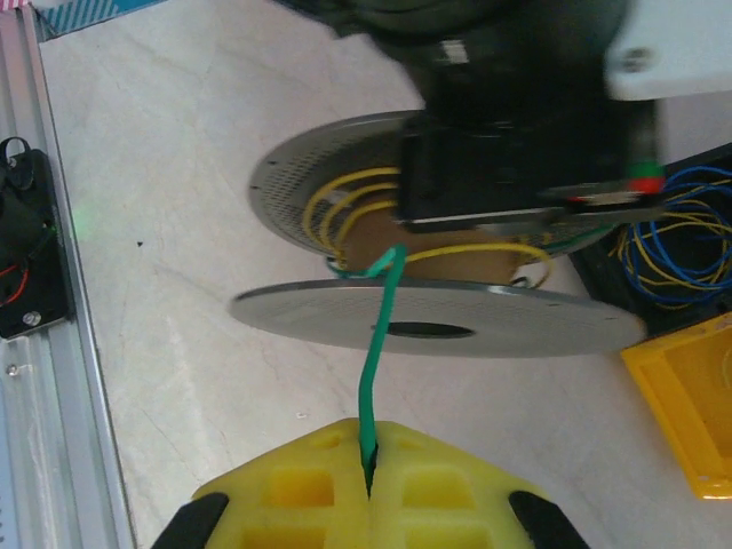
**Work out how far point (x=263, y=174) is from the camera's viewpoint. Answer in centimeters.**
21.3 cm

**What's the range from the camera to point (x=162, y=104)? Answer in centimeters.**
49.7 cm

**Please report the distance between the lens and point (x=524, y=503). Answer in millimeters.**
61 mm

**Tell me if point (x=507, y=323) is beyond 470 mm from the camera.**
no

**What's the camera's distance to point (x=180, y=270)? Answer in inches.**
17.3 in

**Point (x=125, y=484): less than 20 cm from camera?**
no

